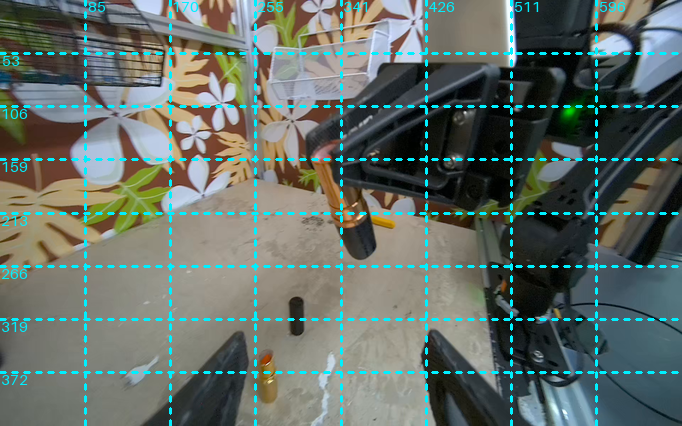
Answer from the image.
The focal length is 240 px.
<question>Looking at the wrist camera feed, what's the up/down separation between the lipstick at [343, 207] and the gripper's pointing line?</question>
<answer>up by 0.035 metres</answer>
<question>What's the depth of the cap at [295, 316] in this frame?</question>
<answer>about 0.310 metres</answer>
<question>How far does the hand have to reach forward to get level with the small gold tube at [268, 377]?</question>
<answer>about 0.079 metres</answer>
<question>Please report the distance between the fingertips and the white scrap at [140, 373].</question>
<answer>about 0.313 metres</answer>
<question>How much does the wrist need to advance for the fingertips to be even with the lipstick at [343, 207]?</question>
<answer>about 0.044 metres</answer>
